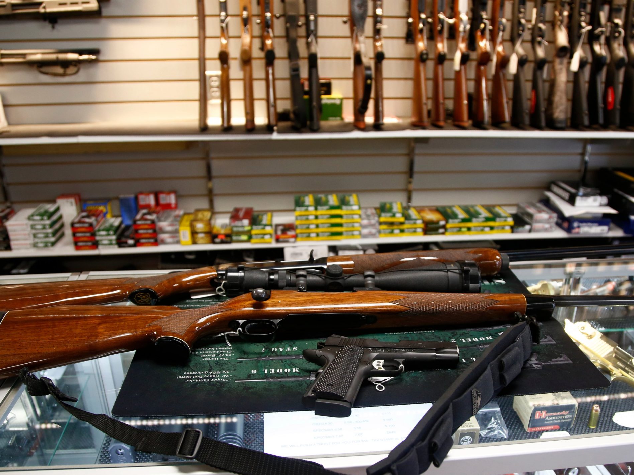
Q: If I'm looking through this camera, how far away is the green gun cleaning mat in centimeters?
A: 78.2cm.
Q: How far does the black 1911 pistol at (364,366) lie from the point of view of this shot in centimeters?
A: 77.5cm.
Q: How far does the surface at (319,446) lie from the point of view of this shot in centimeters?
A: 68.7cm.
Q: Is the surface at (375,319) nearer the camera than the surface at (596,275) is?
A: Yes.
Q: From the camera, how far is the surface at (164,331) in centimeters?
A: 80.5cm.
